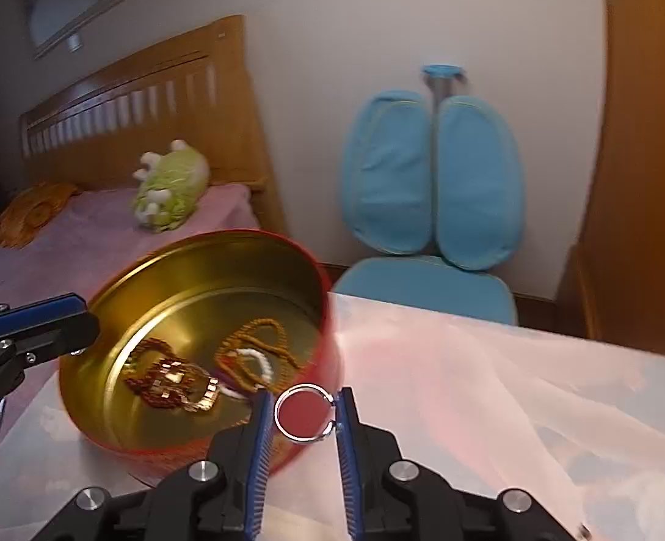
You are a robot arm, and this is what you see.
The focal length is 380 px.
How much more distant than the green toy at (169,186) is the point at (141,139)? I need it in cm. Something like 31.3 cm.
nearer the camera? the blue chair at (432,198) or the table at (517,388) The table, by the look of it.
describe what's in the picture A gripper holds a silver ring over a table next to a red tin with a gold interior containing beaded jewelry, with a blue chair and a wooden bed with a plush toy behind.
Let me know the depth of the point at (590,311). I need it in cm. 82.5 cm.
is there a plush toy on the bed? Yes, there's a plush toy on the bed.
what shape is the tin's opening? Round
